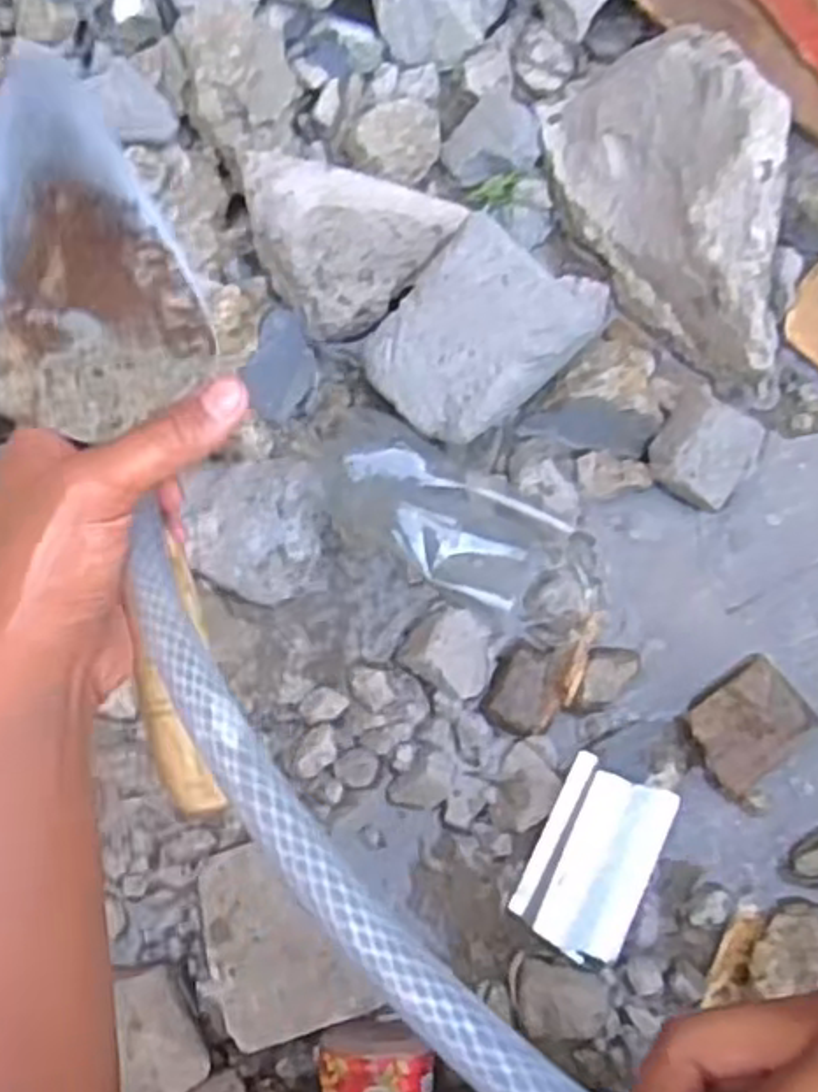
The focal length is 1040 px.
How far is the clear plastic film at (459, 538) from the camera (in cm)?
53.7
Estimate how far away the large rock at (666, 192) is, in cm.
52.3
